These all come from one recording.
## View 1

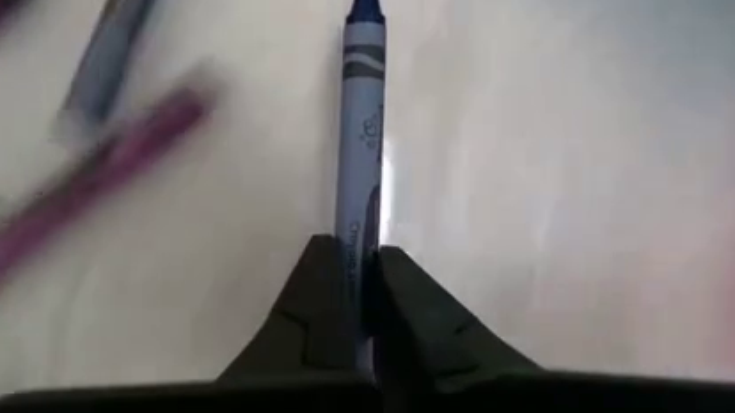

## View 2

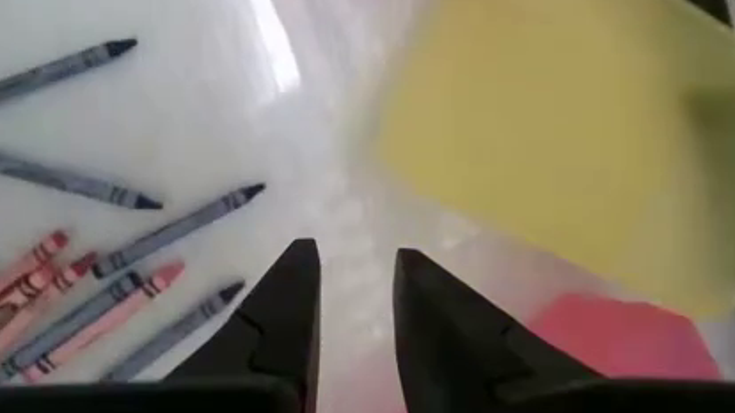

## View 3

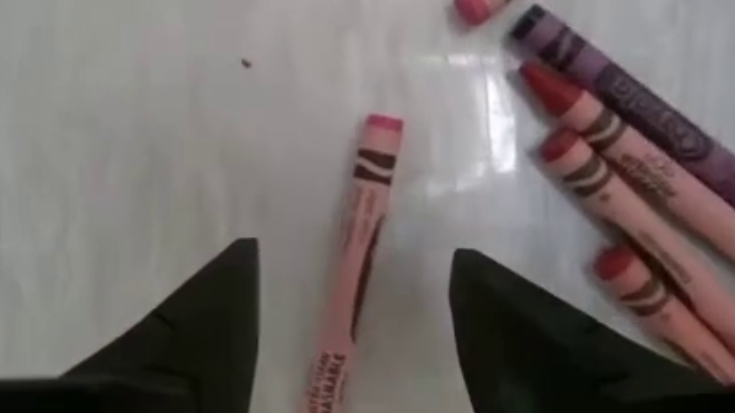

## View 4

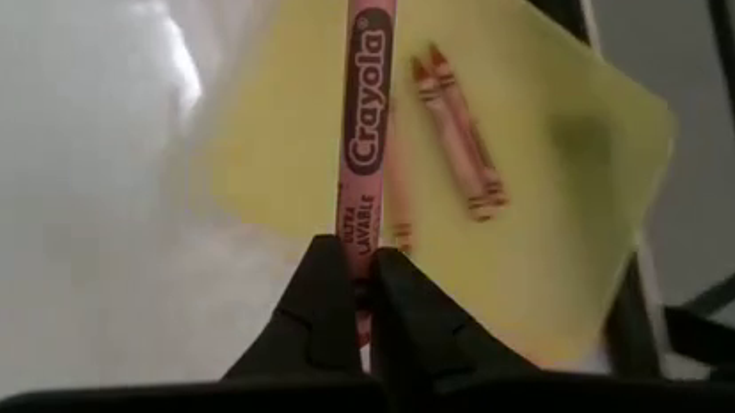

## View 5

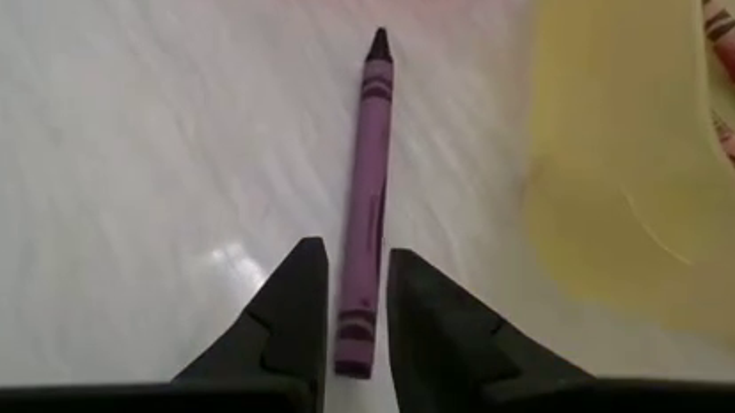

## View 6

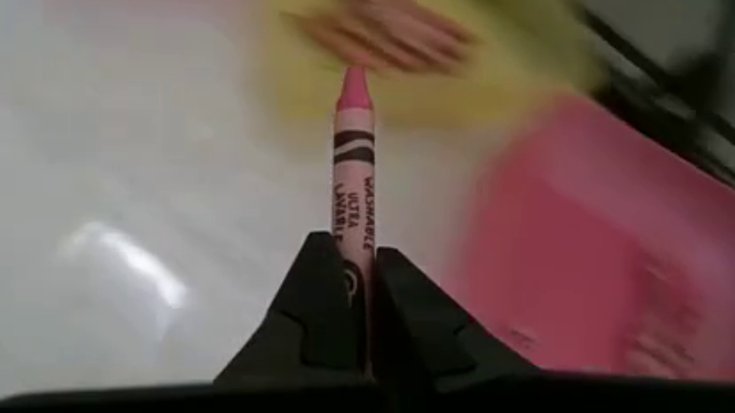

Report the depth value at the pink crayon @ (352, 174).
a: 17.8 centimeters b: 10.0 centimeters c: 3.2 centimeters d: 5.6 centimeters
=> b: 10.0 centimeters
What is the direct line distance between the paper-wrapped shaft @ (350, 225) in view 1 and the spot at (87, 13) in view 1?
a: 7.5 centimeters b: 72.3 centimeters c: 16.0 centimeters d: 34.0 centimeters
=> a: 7.5 centimeters
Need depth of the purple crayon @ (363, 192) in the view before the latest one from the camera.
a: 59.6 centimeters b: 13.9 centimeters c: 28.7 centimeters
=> b: 13.9 centimeters
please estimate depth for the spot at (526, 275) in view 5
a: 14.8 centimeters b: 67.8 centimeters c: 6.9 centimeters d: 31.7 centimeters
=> a: 14.8 centimeters
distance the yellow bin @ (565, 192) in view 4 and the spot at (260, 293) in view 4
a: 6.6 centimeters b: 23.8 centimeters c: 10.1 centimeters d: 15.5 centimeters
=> d: 15.5 centimeters
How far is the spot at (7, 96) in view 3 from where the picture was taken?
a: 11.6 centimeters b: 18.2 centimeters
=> a: 11.6 centimeters
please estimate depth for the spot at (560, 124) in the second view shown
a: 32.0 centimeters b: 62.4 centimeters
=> a: 32.0 centimeters
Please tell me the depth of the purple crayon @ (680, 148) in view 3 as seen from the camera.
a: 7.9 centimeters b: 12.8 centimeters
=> b: 12.8 centimeters
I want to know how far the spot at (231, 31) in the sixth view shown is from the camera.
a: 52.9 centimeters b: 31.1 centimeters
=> b: 31.1 centimeters
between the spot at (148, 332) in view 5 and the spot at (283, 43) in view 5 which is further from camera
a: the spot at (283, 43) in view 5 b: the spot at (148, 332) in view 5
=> a: the spot at (283, 43) in view 5
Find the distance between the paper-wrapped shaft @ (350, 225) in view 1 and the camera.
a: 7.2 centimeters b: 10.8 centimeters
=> b: 10.8 centimeters
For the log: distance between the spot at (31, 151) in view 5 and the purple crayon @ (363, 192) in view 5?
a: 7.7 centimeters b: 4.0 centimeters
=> a: 7.7 centimeters
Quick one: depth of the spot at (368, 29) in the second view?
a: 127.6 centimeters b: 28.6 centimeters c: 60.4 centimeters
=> b: 28.6 centimeters
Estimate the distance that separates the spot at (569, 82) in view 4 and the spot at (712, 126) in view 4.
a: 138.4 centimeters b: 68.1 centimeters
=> a: 138.4 centimeters
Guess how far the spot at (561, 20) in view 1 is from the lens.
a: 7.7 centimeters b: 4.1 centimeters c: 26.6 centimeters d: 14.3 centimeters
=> d: 14.3 centimeters
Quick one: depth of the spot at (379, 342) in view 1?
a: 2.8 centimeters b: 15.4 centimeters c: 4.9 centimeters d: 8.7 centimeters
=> d: 8.7 centimeters
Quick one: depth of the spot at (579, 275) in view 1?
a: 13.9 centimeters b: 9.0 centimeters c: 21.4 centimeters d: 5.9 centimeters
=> a: 13.9 centimeters
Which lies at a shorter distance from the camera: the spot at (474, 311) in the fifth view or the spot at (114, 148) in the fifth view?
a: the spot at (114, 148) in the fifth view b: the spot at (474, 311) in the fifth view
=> b: the spot at (474, 311) in the fifth view
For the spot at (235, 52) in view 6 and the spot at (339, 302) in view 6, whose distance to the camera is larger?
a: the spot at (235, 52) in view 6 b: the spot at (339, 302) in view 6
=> a: the spot at (235, 52) in view 6
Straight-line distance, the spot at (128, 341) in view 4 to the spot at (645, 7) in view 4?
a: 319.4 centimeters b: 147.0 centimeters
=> b: 147.0 centimeters
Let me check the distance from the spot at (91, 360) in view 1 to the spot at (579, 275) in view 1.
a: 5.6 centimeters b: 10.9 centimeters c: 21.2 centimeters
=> b: 10.9 centimeters
